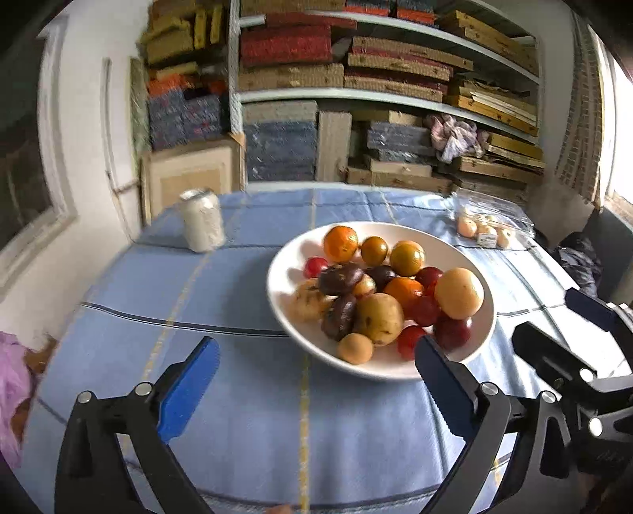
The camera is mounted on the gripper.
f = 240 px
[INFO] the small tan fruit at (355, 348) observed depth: 183 mm
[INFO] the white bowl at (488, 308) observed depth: 213 mm
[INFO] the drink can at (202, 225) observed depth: 327 mm
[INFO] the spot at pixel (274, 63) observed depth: 846 mm
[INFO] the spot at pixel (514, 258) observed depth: 352 mm
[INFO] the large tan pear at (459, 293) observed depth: 176 mm
